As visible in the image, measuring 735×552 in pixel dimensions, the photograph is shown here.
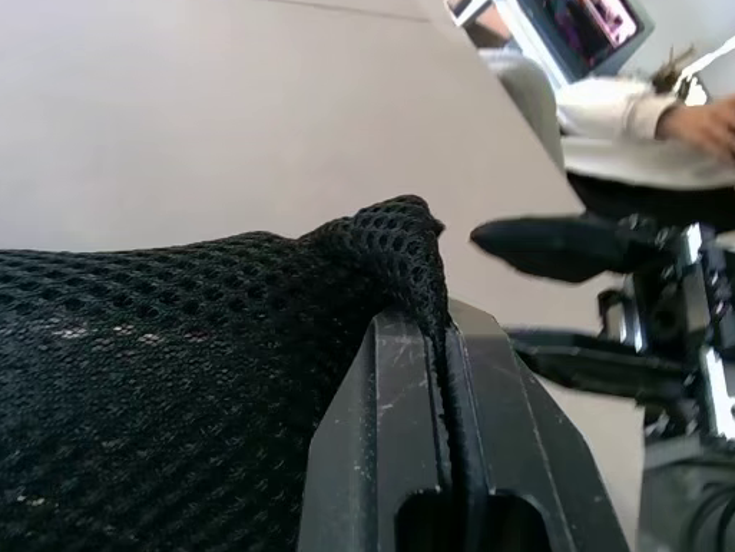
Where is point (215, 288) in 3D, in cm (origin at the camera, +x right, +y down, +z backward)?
(-2.6, 0.2, -9.7)

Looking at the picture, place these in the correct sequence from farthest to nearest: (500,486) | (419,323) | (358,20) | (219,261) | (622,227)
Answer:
(358,20), (622,227), (219,261), (419,323), (500,486)

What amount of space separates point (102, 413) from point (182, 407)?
0.011m

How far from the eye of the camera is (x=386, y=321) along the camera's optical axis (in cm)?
7.6

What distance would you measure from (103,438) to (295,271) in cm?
4.1

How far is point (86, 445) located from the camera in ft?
0.266

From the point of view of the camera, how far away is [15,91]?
18.8 cm

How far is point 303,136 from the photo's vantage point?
0.295m

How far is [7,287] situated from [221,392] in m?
0.038

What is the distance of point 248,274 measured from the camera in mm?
102

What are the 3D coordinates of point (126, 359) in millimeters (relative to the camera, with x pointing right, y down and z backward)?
(-37, 13, -87)

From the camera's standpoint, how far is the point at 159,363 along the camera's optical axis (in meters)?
0.088

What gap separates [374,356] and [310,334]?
0.093 feet

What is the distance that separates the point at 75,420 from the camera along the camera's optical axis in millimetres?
81

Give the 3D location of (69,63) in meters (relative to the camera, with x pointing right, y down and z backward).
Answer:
(-0.111, -0.080, -0.209)

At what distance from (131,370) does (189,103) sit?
0.184 metres

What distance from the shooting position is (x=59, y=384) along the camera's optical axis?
0.271ft

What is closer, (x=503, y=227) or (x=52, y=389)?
(x=52, y=389)

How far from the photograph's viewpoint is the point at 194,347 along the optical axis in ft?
0.298

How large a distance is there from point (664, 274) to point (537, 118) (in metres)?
0.610

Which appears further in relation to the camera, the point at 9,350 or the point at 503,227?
the point at 503,227

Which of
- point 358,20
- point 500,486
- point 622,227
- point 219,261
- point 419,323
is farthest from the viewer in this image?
point 358,20

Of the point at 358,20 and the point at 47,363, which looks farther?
the point at 358,20
